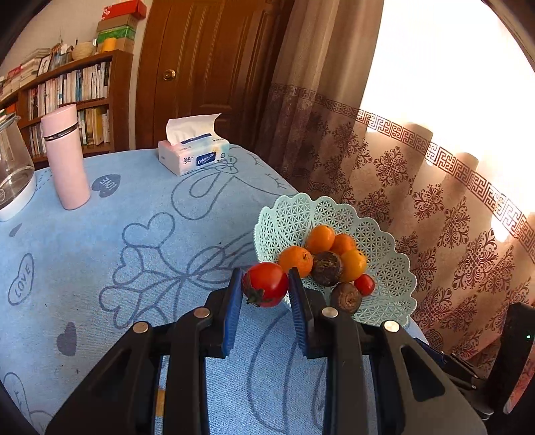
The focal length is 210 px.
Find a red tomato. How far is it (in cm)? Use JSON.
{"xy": [264, 284], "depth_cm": 10.9}
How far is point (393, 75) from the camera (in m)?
0.445
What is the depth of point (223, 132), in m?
1.168
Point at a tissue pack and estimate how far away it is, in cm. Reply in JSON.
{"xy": [192, 153], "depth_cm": 34.5}
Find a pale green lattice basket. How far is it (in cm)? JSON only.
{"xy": [285, 225], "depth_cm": 26.8}
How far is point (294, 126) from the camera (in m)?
0.826
